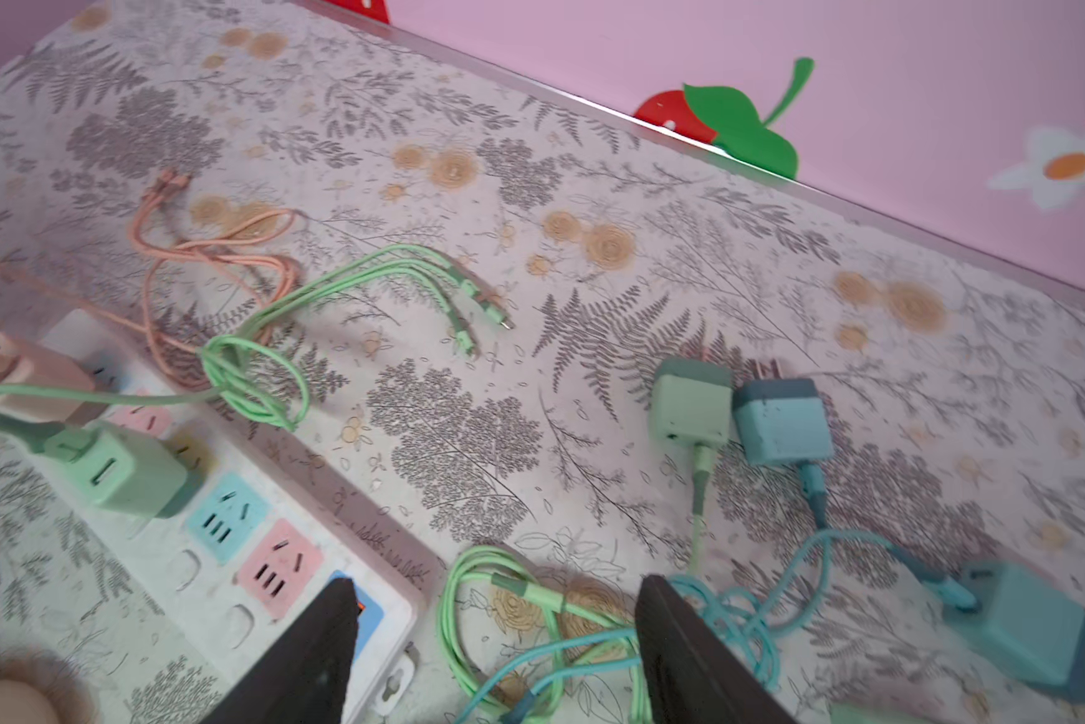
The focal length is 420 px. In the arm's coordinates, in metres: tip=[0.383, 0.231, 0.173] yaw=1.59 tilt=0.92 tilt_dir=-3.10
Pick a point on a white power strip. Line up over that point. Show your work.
White power strip: at (236, 562)
Spot straight below the gripper: (501, 592)
Offset right in the picture ≈ -0.140 m
Offset up in the picture ≈ 0.015 m
Picture right, in the arm's axes = (cos(yaw), sin(yaw)) = (cos(1.59), sin(1.59)) = (-0.019, 1.000)
Picture up, in the arm's axes = (-sin(yaw), cos(yaw)) = (-1.000, -0.019)
Move = offset right × picture right + offset up × picture up = -0.140 × (-0.019, 1.000) + 0.015 × (-1.000, -0.019) = (-0.012, -0.140) m
Goal = tip + move = (0.383, 0.231) + (-0.012, -0.140) = (0.371, 0.091) m
Distance to move = √((-0.012)² + (-0.140)²) = 0.141 m
Lined up already (within 0.02 m)? 0.141 ≥ 0.02, so no
